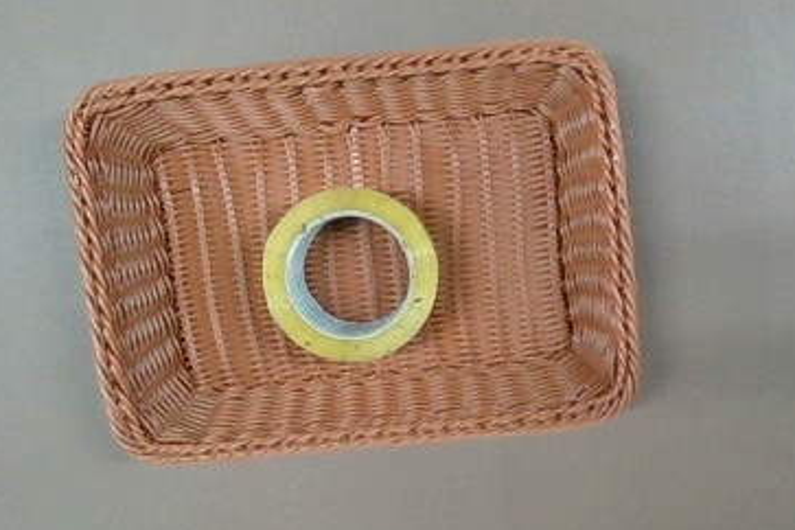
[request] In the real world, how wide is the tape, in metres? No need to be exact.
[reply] 0.11
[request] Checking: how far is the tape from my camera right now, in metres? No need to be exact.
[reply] 0.54
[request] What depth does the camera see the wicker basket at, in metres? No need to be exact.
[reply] 0.58
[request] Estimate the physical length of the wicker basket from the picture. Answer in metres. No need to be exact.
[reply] 0.34
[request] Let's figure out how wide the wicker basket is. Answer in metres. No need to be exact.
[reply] 0.24
